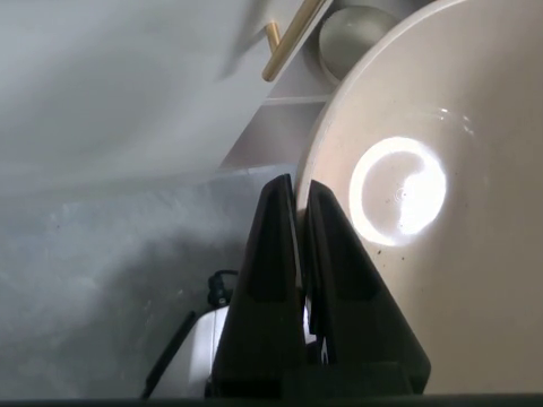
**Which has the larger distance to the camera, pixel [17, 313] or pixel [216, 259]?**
pixel [216, 259]

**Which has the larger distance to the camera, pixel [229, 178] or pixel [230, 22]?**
pixel [229, 178]

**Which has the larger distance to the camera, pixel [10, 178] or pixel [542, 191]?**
pixel [10, 178]

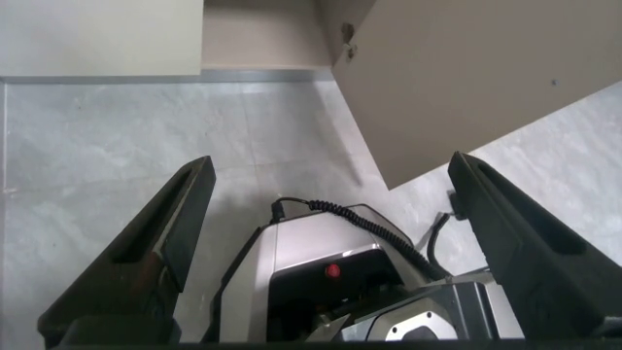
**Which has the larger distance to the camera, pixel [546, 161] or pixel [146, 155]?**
pixel [546, 161]

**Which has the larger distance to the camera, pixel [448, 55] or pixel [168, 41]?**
pixel [168, 41]

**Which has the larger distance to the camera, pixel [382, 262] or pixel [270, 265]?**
pixel [382, 262]

